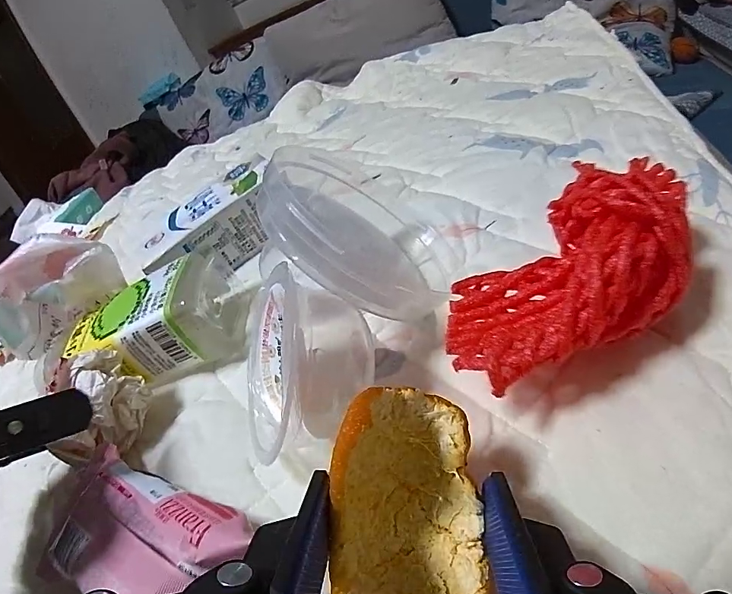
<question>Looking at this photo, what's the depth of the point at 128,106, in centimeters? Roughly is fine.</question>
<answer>191</answer>
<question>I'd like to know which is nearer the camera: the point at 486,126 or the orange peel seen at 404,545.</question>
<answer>orange peel seen at 404,545</answer>
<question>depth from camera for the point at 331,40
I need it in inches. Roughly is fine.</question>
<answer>56</answer>
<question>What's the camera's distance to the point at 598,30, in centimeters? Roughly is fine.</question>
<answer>38</answer>
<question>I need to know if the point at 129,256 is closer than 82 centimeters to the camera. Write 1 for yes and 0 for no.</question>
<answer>1</answer>
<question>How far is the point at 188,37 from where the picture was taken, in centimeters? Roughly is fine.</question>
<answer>173</answer>
